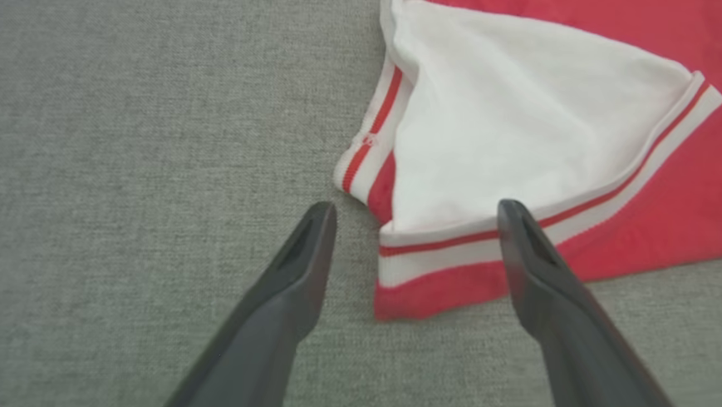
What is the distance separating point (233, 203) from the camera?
12.8 centimetres

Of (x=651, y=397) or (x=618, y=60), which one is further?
(x=618, y=60)

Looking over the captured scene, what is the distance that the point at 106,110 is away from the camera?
0.139 metres

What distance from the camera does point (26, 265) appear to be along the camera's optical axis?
11.7 cm

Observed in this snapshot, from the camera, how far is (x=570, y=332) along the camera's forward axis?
69 mm

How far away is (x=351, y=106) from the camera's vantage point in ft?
0.483

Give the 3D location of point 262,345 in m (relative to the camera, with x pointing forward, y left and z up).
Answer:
(0.072, 0.017, -0.024)

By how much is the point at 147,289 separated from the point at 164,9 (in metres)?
0.110

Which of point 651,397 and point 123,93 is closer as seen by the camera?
point 651,397

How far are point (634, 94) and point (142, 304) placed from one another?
18.0 centimetres

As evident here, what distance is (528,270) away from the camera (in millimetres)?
81

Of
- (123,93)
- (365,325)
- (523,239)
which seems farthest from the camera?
(123,93)

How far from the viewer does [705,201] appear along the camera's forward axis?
0.463 ft

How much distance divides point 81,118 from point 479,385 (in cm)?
14.9

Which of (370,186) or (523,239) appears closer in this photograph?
(523,239)

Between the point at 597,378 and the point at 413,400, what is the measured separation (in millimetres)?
60

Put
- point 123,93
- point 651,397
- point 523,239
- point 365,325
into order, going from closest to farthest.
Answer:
1. point 651,397
2. point 523,239
3. point 365,325
4. point 123,93

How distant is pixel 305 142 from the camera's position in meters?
0.139

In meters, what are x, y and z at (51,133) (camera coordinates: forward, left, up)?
(0.134, 0.098, 0.022)

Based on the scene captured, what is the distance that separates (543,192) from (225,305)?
10.2 centimetres

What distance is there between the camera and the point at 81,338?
11.1 cm

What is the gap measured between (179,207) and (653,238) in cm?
15.8

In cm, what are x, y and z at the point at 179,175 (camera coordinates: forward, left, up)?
(13.1, 5.6, 0.9)
